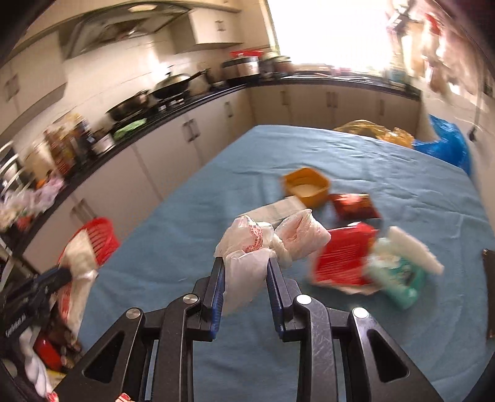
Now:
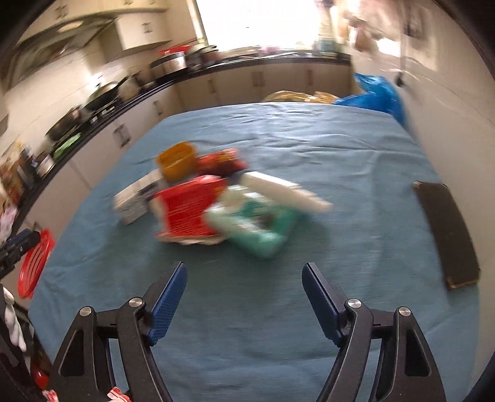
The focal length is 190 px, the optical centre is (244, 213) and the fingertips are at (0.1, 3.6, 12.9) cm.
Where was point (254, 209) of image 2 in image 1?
[403, 266]
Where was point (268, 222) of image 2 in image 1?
[409, 279]
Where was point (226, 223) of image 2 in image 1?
[386, 277]
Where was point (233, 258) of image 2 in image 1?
[379, 307]
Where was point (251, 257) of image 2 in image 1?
[391, 306]
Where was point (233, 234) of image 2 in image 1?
[388, 287]
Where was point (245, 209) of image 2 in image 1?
[400, 266]
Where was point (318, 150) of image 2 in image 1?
[425, 207]
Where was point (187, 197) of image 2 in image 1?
[346, 243]
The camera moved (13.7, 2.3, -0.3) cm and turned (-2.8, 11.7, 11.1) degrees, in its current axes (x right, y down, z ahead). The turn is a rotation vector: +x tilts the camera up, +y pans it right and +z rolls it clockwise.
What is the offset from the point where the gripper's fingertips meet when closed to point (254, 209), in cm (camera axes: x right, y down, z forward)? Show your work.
In image 1: (403, 266)
Lens distortion: too large to triangulate
Depth by eye: about 18.4 cm
Right of the camera = (x - centre x) * depth / focal length = (254 - 244) * 18.4 / 190 = 1.0 cm
Down from the camera = (y - centre y) * depth / focal length = (209 - 213) * 18.4 / 190 = -0.4 cm
Offset = (right, down, depth) - fingertips = (1.0, -0.4, 18.4) - (0.1, 3.6, 12.9) = (0.9, -4.0, 5.5) cm
If I closed now, would that point be between the fingertips? no
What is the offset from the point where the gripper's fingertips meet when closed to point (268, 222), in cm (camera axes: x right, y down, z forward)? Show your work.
In image 1: (409, 279)
Lens distortion: too large to triangulate
Depth by eye: about 17.9 cm
Right of the camera = (x - centre x) * depth / focal length = (268 - 244) * 17.9 / 190 = 2.3 cm
Down from the camera = (y - centre y) * depth / focal length = (222 - 213) * 17.9 / 190 = 0.8 cm
Offset = (right, down, depth) - fingertips = (2.3, 0.8, 17.9) - (0.1, 3.6, 12.9) = (2.2, -2.8, 5.0) cm
If I closed now, would that point be between the fingertips? no
